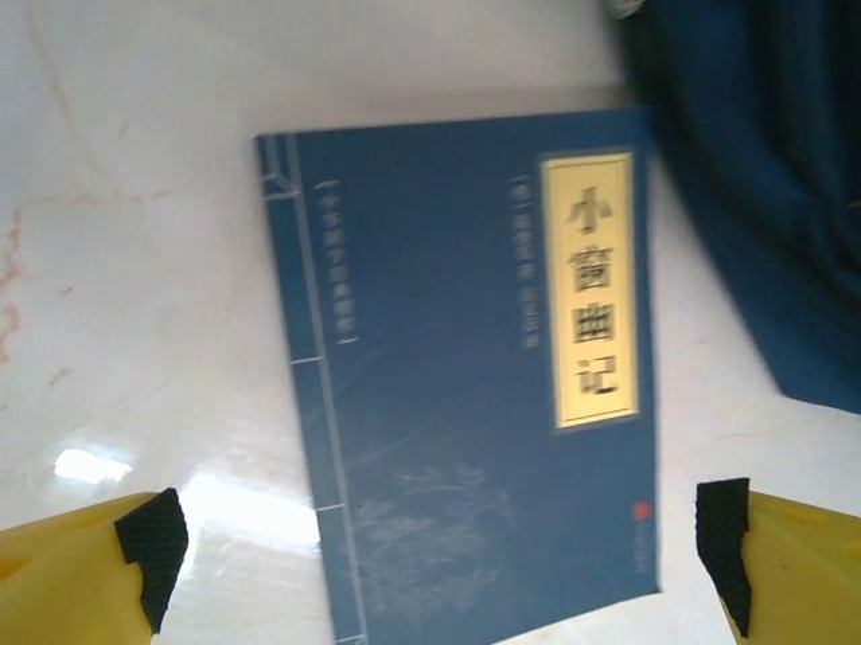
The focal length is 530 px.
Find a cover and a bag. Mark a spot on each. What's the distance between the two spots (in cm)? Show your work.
Cover: pixel (462, 261), depth ≈ 16.6 cm
Bag: pixel (751, 83), depth ≈ 16.5 cm
Difference in the image plane ≈ 10.7 cm
Depth difference = 16.6 - 16.5 = 0.1 cm
Total distance = √(difference in the image plane² + depth difference²) = √(10.7² + 0.1²) = 10.7 cm
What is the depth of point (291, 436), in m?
0.168
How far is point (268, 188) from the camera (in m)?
0.150
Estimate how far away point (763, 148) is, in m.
0.168
